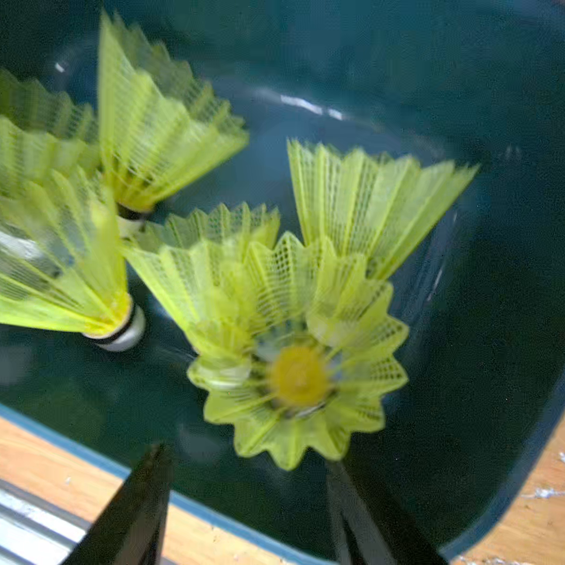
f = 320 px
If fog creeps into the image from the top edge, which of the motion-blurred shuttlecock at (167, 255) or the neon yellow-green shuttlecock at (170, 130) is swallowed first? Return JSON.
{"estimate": "the neon yellow-green shuttlecock"}
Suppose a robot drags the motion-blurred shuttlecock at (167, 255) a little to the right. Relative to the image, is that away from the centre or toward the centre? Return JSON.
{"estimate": "toward the centre"}
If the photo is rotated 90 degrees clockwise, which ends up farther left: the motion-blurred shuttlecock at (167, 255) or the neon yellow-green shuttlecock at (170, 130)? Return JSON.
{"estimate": "the motion-blurred shuttlecock"}
